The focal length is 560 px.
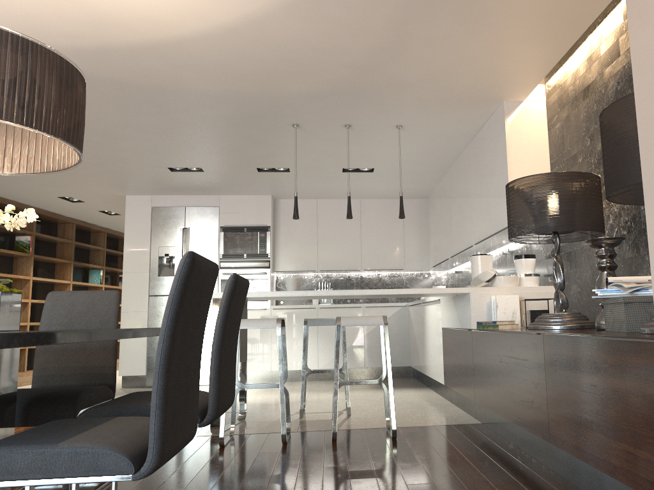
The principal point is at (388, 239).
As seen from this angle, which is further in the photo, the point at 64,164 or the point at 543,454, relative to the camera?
the point at 543,454

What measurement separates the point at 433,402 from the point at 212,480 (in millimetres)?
2743

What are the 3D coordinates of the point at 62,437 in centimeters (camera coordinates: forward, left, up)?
(144, 84, -51)

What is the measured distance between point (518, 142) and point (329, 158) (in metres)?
2.27

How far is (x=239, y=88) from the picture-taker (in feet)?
13.7

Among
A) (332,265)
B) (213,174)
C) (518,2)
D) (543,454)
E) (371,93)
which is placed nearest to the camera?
(543,454)

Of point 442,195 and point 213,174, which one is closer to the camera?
point 213,174

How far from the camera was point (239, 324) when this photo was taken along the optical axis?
2.42 m

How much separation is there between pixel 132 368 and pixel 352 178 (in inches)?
146

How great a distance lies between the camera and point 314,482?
271 cm

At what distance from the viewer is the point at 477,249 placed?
5.81 metres

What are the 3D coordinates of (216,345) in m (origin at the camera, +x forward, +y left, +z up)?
(2.11, 0.65, -0.40)

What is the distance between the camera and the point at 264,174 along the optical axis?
21.6ft

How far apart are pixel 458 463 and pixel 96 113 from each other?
12.8 feet

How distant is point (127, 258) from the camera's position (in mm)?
7349

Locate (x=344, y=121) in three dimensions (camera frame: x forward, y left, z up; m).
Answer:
(4.92, 0.39, 1.03)

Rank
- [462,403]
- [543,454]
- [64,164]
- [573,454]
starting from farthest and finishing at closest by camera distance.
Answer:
[462,403] → [543,454] → [573,454] → [64,164]

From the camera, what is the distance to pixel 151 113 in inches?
182

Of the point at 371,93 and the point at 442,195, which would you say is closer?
the point at 371,93

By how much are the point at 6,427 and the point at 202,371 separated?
521 centimetres

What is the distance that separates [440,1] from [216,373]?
227 cm

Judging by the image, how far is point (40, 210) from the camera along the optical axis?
8.14 m

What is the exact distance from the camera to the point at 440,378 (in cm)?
547
